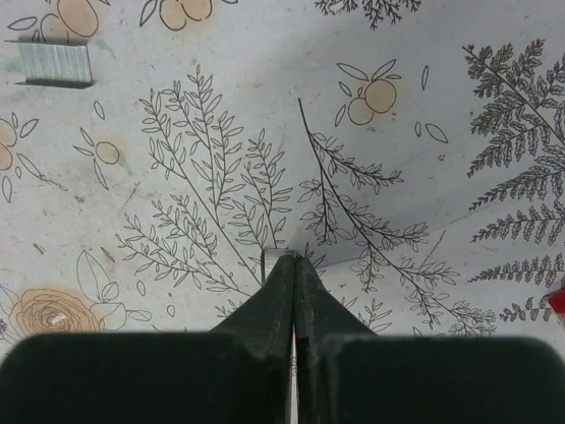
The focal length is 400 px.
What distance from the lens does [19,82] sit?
12.9 centimetres

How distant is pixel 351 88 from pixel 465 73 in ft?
0.112

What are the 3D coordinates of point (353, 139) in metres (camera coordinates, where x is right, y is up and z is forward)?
(0.023, 0.023, 0.129)

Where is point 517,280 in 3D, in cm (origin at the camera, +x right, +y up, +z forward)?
(8.9, -2.6, 14.6)

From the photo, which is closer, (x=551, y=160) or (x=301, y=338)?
(x=301, y=338)

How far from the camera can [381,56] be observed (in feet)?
0.387

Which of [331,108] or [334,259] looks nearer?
[331,108]

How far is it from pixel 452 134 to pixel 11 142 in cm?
15.0

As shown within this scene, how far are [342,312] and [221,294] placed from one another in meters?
0.082

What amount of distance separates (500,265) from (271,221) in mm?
86

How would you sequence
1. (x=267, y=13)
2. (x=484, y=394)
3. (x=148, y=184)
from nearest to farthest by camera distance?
(x=484, y=394)
(x=267, y=13)
(x=148, y=184)

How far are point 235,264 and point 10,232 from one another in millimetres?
89

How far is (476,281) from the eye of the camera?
14.8cm

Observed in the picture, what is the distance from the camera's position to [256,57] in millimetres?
122

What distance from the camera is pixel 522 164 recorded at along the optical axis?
0.417ft

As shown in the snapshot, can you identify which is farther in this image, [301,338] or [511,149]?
[511,149]

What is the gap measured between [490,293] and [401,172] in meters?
0.062

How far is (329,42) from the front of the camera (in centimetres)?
11.8

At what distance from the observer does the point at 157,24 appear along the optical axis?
12.0cm

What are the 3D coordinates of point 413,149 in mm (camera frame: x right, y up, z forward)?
(43, 20, 129)

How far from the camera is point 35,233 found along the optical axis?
0.517ft

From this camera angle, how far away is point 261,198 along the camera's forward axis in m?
0.142

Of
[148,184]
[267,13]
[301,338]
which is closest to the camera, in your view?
[301,338]
